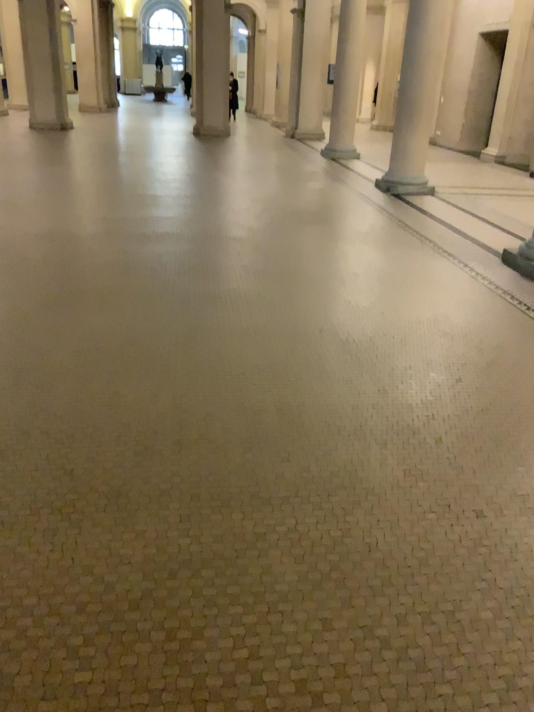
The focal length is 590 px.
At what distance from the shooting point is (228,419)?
2887 millimetres

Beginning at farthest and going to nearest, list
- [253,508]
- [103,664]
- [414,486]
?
[414,486]
[253,508]
[103,664]

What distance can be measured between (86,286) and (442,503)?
3208mm

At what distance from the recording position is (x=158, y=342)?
12.2 feet

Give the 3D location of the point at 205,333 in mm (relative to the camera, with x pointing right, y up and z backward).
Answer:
(-393, 95, -3865)

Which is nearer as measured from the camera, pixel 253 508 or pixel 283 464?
pixel 253 508

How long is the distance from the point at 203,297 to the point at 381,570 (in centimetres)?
283

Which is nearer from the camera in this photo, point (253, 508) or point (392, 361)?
point (253, 508)

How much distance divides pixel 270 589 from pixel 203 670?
1.16ft

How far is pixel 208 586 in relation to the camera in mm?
1924

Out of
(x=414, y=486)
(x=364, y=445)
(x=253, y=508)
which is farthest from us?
(x=364, y=445)

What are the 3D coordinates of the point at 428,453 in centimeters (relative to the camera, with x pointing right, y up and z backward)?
(74, -48, -270)

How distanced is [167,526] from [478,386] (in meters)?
1.99

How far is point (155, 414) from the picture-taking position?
290cm

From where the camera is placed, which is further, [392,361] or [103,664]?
[392,361]

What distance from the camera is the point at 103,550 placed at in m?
2.05

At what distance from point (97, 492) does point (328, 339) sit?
6.49 feet

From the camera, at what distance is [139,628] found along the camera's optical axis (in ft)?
5.80

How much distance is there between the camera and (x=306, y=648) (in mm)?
1729

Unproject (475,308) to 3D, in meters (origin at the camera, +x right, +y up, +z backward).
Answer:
(1.61, 0.30, -4.53)

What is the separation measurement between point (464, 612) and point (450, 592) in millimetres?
81

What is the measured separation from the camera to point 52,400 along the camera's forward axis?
117 inches

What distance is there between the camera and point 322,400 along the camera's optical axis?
312cm
